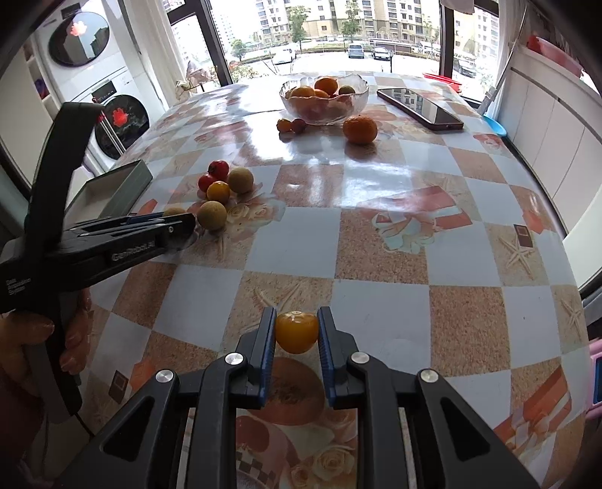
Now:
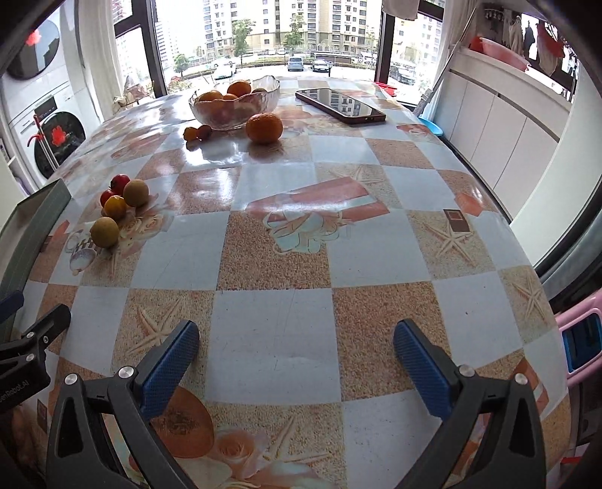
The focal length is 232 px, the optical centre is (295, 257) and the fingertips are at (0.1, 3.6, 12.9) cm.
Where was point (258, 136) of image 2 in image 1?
[355, 137]
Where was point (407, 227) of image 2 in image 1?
[485, 238]
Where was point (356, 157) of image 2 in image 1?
[442, 166]
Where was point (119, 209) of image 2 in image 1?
[223, 194]
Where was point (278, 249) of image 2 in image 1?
[387, 247]
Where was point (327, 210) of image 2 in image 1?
[424, 217]
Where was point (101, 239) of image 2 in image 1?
[209, 223]
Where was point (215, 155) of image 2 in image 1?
[312, 150]
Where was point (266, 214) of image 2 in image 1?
[374, 215]
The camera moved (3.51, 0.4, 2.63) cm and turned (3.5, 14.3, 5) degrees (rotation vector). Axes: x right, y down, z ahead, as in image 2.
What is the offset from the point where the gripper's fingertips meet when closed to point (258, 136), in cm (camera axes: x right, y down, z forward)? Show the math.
Match in image 1: (355, 137)
Lens distortion: too large to triangulate
Depth by eye ≈ 21.5 cm
Right of the camera ≈ -3.9 cm
Down from the camera ≈ -12.5 cm
Offset = (right, down, depth) − fingertips = (-3.9, -12.5, 21.5) − (0.1, 3.6, 12.9) = (-4.0, -16.1, 8.6) cm
Is that point where the fingertips would close? no
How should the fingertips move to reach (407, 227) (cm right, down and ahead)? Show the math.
Match in image 1: (485, 238)
Lens distortion: too large to triangulate
Depth by eye ≈ 15.5 cm
Right of the camera ≈ 8.2 cm
Down from the camera ≈ -2.2 cm
Offset = (right, down, depth) − fingertips = (8.2, -2.2, 15.5) − (0.1, 3.6, 12.9) = (8.1, -5.8, 2.6) cm
Is that point where the fingertips would close? no
